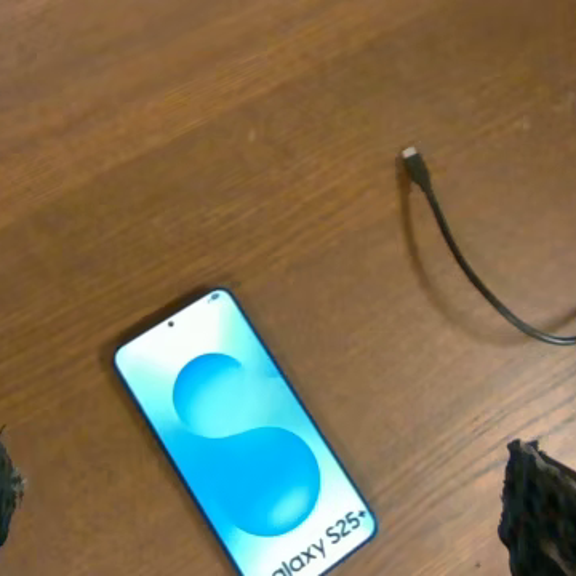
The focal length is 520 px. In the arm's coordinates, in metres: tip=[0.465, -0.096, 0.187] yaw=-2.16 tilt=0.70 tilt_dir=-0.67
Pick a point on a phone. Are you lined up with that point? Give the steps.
Phone: at (272, 488)
Where the gripper would land, going straight down: (238, 436)
Gap right in the image ≈ 0.019 m
Gap up in the image ≈ -0.026 m
Image right, in the arm's axes = (cos(yaw), sin(yaw)) = (cos(-2.16), sin(-2.16)) = (-0.556, -0.831)
Image up, in the arm's axes = (-sin(yaw), cos(yaw)) = (0.831, -0.556)
Move = gap right × image right + gap up × image up = 0.019 × (-0.556, -0.831) + (-0.026) × (0.831, -0.556) = (-0.032, -0.001) m
New position = tip + move = (0.465, -0.096) + (-0.032, -0.001) = (0.433, -0.097) m
Length of the move = √((-0.032)² + (-0.001)²) = 0.032 m
Lined up (within 0.02 m)? 0.032 ≥ 0.02, so no
